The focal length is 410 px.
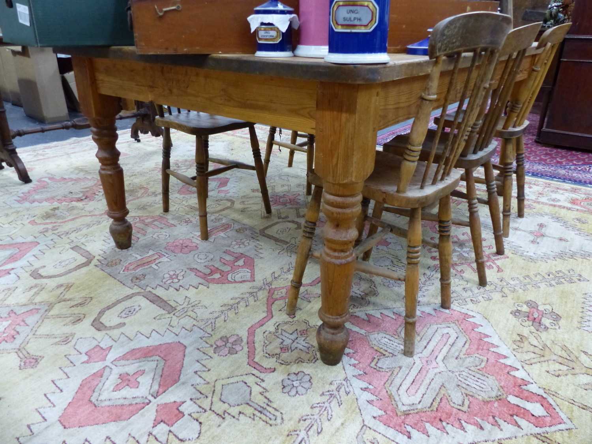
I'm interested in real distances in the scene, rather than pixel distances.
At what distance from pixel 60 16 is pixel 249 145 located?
234 cm

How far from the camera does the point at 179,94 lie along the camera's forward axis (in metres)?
1.34

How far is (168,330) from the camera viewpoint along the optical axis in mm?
1432

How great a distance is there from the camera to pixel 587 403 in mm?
1160

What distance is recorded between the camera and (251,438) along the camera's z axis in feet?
3.44

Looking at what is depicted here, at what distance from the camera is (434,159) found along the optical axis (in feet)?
5.28

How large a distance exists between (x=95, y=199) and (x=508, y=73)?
2.26 m

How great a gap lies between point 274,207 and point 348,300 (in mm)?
1291

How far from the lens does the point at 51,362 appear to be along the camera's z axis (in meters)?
1.29

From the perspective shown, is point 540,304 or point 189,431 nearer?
point 189,431

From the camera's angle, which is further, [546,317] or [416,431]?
[546,317]

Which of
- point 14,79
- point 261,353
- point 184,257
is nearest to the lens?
point 261,353

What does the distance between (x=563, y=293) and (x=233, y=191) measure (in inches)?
72.3

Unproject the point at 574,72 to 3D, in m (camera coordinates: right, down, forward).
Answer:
(2.31, -1.25, 3.44)

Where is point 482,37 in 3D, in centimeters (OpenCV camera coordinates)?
(48, -47, 105)

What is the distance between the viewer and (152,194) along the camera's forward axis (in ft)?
8.49

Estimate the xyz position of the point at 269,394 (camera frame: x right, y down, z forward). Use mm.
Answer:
(-76, 491, 1179)

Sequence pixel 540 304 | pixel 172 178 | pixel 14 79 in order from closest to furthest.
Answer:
pixel 540 304
pixel 172 178
pixel 14 79

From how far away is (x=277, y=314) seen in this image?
4.95 ft

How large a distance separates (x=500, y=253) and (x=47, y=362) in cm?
185

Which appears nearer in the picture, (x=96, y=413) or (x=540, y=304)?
(x=96, y=413)

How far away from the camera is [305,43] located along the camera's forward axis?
1195mm

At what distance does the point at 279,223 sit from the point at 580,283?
54.3 inches
